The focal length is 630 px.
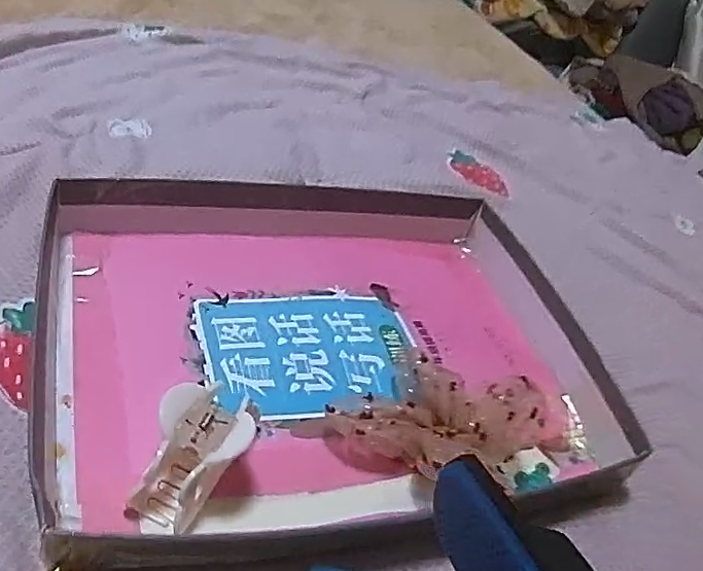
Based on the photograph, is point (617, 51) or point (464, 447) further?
point (617, 51)

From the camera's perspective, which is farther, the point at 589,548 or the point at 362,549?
the point at 589,548

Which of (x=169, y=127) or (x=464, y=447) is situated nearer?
(x=464, y=447)

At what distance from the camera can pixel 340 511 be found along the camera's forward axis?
27.4cm

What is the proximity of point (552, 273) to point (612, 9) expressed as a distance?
1654 mm

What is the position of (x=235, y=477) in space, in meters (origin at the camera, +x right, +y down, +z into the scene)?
(-0.049, 0.085, 0.269)

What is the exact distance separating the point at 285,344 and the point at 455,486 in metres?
0.236

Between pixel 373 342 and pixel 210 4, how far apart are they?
2.032 ft

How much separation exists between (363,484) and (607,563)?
0.145 metres

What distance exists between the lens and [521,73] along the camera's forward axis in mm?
939

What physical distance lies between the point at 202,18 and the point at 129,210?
469 millimetres

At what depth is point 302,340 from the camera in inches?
13.58

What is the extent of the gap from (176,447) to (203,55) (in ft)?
1.555

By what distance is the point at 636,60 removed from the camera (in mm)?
1733

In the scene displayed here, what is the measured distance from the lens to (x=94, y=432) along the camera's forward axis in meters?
0.263

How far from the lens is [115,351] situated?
0.302 meters

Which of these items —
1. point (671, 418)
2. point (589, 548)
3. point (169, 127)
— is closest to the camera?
point (589, 548)

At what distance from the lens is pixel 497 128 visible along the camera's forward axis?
68.2 centimetres

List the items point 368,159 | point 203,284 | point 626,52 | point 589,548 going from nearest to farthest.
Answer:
1. point 589,548
2. point 203,284
3. point 368,159
4. point 626,52

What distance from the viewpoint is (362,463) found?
0.976 ft

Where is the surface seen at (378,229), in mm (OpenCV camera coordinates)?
(19, -39, 445)

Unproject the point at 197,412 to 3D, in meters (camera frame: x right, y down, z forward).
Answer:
(-0.061, 0.051, 0.248)

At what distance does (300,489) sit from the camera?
27.6 cm
